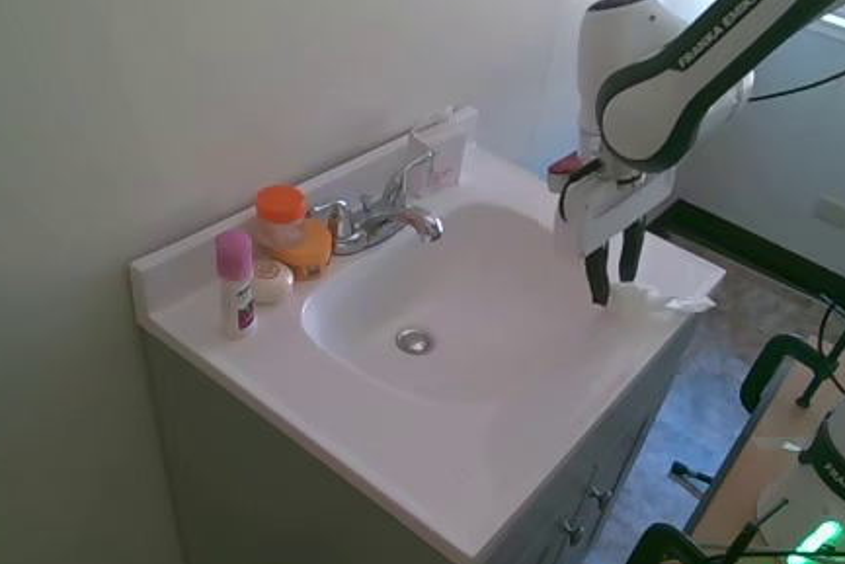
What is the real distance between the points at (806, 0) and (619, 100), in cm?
16.7
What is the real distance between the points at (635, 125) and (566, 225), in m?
0.171
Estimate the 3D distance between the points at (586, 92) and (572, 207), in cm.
12.0
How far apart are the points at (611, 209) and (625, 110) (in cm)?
19.0
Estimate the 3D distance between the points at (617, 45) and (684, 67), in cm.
13.2
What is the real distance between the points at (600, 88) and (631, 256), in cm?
24.6
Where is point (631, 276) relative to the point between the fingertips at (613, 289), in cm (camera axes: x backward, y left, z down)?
-0.9, -2.4, -1.8
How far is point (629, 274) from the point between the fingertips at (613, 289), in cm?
3.2
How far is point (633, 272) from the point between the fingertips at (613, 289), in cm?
3.4
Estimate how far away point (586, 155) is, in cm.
84.8
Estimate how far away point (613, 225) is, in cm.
88.3
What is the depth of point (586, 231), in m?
0.846
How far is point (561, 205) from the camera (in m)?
0.830
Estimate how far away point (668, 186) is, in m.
0.944
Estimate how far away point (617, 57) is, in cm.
76.8
